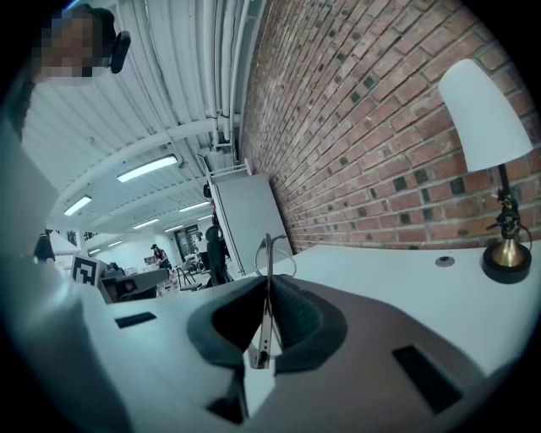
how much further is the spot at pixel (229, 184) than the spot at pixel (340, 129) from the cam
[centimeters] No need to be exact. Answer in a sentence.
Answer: The depth of the spot at pixel (229, 184) exceeds that of the spot at pixel (340, 129) by 67 cm.
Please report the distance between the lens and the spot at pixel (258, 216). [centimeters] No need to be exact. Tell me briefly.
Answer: The depth of the spot at pixel (258, 216) is 113 cm.
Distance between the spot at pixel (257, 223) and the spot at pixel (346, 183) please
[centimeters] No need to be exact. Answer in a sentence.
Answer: The spot at pixel (257, 223) and the spot at pixel (346, 183) are 79 cm apart.
